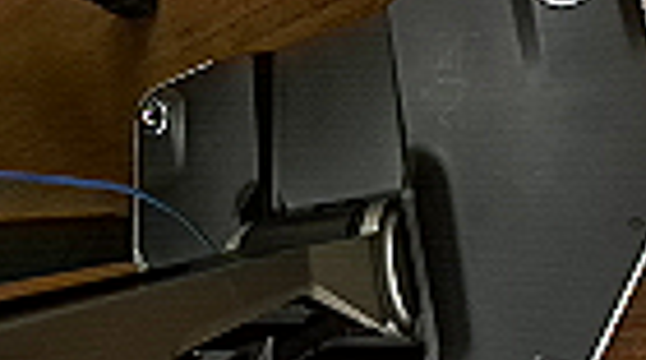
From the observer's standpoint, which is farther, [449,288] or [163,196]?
[163,196]

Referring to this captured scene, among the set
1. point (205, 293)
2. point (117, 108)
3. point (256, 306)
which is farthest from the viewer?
point (117, 108)

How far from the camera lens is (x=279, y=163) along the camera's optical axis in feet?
1.826

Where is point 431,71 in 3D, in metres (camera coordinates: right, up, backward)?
(0.114, 0.115, -0.436)

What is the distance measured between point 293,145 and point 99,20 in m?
0.782

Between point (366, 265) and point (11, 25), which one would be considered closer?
point (366, 265)

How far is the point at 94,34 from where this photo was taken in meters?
1.048

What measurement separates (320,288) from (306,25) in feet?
2.062

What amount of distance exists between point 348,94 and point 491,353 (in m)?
0.330

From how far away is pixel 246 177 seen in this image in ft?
1.768

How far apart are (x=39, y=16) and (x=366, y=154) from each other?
3.625ft

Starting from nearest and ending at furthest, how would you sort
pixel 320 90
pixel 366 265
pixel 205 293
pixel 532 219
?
pixel 205 293, pixel 366 265, pixel 532 219, pixel 320 90

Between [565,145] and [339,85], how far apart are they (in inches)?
10.77

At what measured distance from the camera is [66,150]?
1077 mm

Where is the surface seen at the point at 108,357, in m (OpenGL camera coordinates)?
(-0.079, -0.066, -0.157)

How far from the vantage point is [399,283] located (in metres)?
0.341

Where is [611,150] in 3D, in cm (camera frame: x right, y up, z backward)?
(25.3, 2.6, -35.4)

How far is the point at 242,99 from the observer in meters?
0.561

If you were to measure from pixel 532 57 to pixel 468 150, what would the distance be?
4.19 inches

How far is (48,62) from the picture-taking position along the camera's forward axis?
1.123 metres

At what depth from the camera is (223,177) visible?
55.9 cm

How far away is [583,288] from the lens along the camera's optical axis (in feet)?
1.144

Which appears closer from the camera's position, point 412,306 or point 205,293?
point 205,293
